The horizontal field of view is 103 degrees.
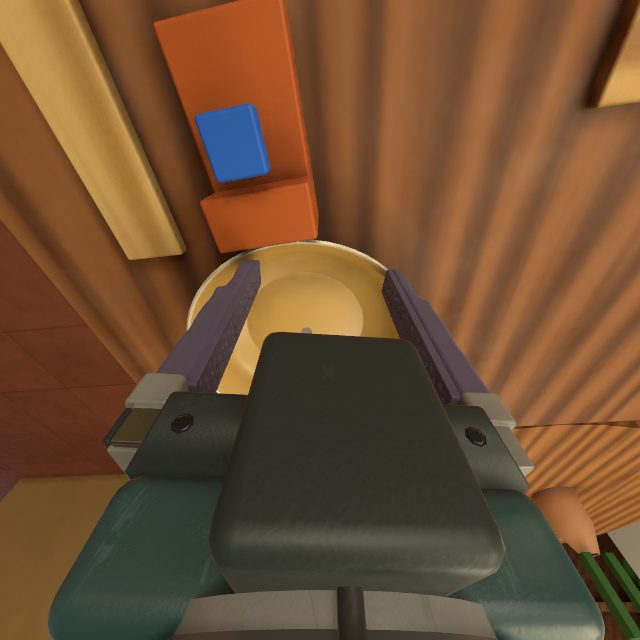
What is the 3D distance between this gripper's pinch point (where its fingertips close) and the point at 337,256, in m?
0.028

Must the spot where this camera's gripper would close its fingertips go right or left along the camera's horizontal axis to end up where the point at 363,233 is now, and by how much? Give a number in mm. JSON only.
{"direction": "right", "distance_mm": 31}

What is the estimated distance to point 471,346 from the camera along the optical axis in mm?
261

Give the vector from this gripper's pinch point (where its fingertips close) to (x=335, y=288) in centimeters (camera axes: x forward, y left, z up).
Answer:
(4.7, -1.1, -0.2)

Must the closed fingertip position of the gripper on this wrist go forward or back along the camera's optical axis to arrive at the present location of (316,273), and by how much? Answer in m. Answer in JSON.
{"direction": "forward", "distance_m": 0.039}

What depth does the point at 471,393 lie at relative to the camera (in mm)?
81

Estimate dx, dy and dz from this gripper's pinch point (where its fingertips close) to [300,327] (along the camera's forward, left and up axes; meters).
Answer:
(0.068, 0.020, -0.036)

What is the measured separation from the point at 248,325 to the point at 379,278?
0.404 feet

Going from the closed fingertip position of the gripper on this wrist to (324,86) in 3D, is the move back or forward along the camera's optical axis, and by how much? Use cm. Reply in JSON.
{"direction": "back", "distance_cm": 2.2}

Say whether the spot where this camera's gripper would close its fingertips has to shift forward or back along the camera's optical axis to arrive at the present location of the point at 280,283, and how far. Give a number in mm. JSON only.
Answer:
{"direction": "forward", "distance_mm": 43}

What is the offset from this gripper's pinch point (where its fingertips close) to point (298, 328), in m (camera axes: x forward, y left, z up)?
(0.068, 0.022, -0.036)

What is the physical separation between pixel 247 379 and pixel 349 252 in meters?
0.160

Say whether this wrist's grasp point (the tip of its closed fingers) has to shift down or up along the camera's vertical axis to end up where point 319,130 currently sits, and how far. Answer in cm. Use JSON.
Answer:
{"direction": "up", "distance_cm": 8.8}

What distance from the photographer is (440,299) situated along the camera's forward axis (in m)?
0.227

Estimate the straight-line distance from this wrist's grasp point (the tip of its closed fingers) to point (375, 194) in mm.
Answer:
71

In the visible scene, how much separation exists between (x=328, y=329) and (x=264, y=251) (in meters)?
0.100

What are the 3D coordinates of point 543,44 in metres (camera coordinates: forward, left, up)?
(0.133, -0.118, 0.145)

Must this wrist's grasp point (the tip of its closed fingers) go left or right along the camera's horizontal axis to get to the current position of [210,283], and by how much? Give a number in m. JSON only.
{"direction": "left", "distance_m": 0.075}

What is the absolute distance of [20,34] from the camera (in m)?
0.126

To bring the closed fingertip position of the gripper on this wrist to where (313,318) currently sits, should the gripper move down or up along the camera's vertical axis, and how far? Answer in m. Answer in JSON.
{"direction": "down", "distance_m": 0.027}
